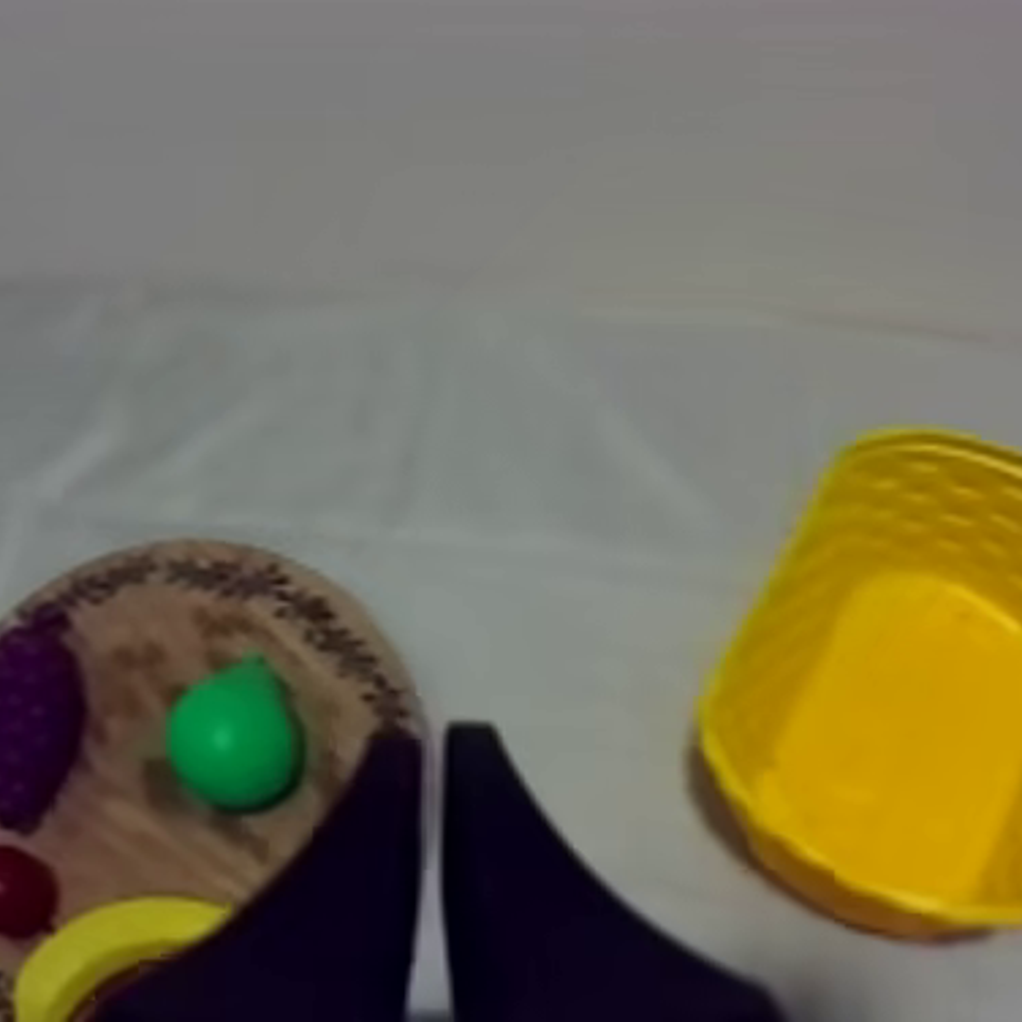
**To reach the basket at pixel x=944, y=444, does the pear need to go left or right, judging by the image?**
right

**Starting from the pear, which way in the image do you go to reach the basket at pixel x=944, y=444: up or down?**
up

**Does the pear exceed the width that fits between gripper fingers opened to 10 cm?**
No

